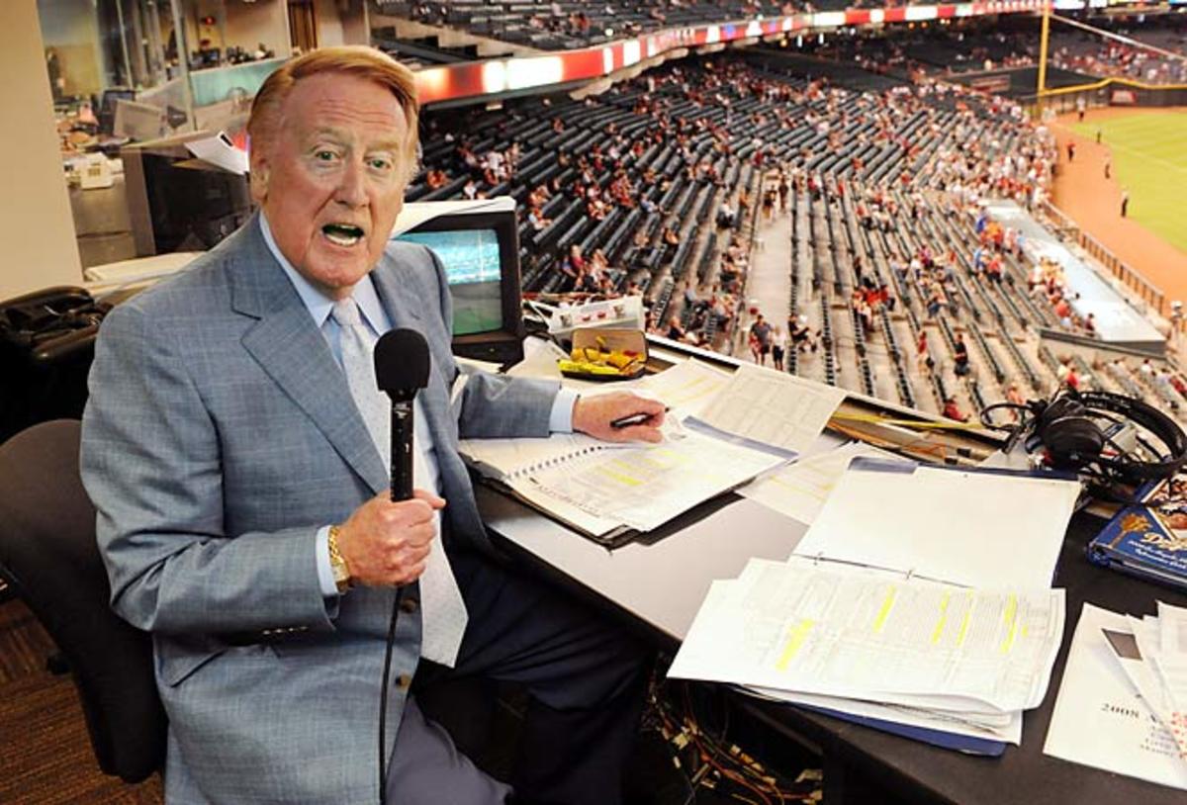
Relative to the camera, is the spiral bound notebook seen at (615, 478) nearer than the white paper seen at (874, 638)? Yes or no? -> No
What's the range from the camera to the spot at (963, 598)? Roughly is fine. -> About 143 cm
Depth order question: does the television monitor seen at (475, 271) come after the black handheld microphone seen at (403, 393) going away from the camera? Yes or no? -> Yes
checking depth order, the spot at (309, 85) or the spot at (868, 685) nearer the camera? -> The spot at (868, 685)
